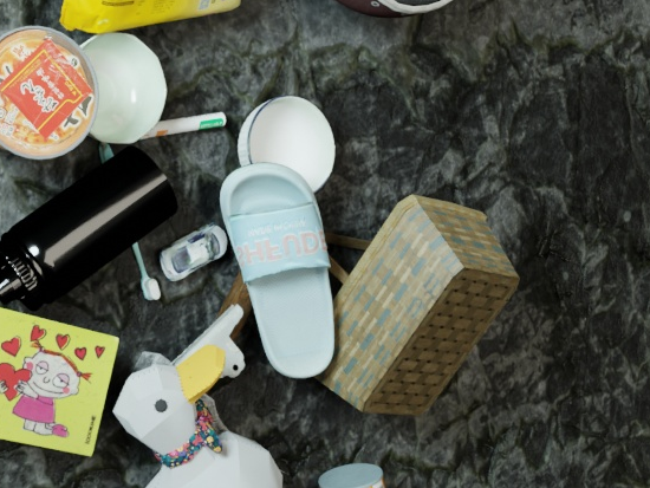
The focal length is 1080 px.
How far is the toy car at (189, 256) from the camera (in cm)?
119.5
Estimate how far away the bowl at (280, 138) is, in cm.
124.0
